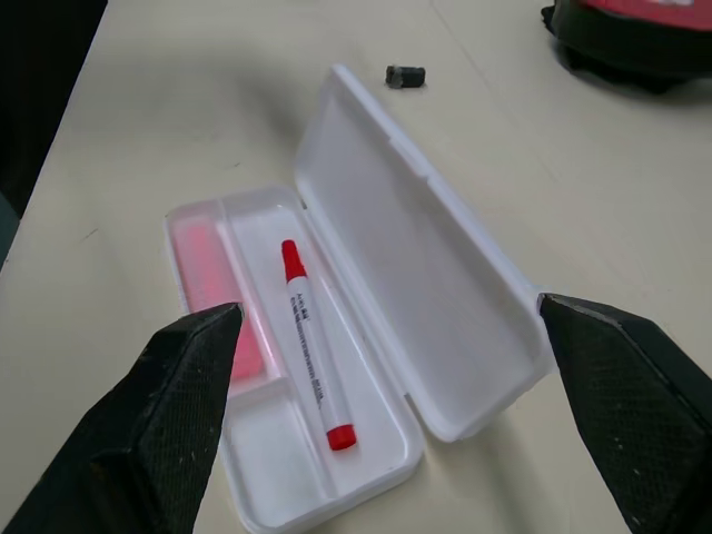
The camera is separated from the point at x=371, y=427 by 21.3 cm.
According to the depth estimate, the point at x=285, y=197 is 30.5 cm from the camera.
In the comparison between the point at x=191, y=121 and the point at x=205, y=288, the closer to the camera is the point at x=205, y=288.
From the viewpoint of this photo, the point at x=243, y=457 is 19.7 cm away.
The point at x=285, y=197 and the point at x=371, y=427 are 16.6 cm apart.
